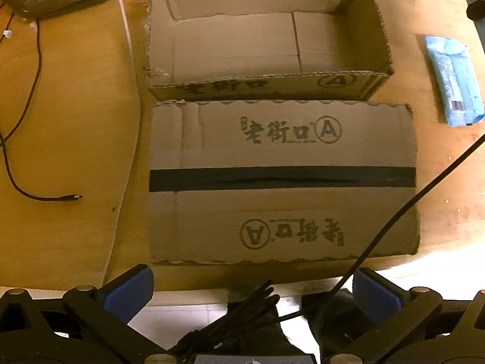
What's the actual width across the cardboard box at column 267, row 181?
Close to 126 millimeters.

